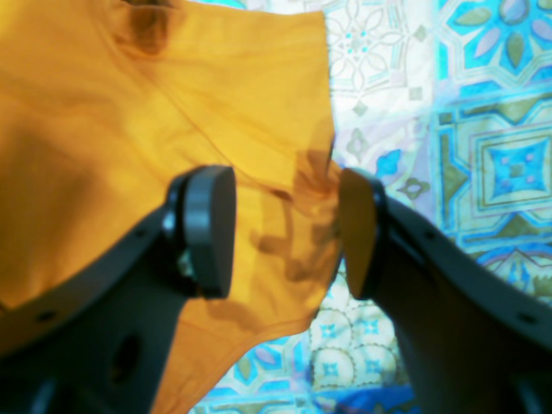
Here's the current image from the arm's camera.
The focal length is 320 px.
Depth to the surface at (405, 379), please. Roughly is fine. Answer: around 21 centimetres
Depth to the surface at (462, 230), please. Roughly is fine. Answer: around 19 centimetres
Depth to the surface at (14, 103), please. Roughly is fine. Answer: around 21 centimetres
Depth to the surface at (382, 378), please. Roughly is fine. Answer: around 21 centimetres
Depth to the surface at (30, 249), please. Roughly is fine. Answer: around 23 centimetres
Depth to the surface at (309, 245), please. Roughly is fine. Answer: around 20 centimetres
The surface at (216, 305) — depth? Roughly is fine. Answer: around 21 centimetres
